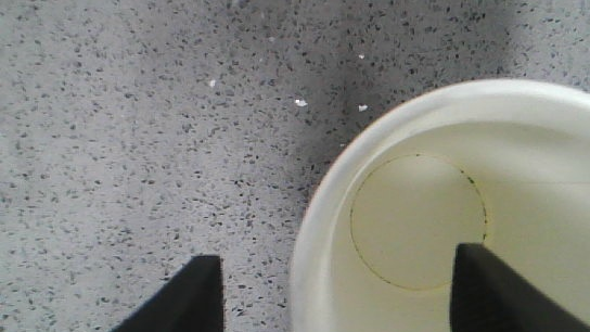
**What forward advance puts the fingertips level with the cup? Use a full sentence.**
Depth-wise, along the approach, the cup lies in front of the fingers by 4.3 cm.

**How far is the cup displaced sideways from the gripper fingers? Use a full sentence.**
The side offset from the fingertips to the cup works out to 6.2 cm to the right.

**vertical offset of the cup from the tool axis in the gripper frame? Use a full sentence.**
Seen from the wrist camera, the cup sits off the gripper axis vertically, at 0.7 cm up.

